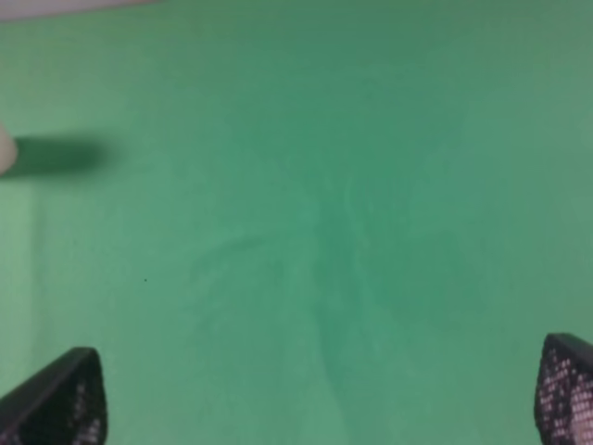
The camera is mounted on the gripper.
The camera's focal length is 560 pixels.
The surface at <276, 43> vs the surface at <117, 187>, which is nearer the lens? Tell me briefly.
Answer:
The surface at <117, 187>, I think.
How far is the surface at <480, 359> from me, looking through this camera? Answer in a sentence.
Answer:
The surface at <480, 359> sits about 0.352 meters away.
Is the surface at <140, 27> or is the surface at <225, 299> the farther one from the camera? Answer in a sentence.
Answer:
The surface at <140, 27>, it's more distant.
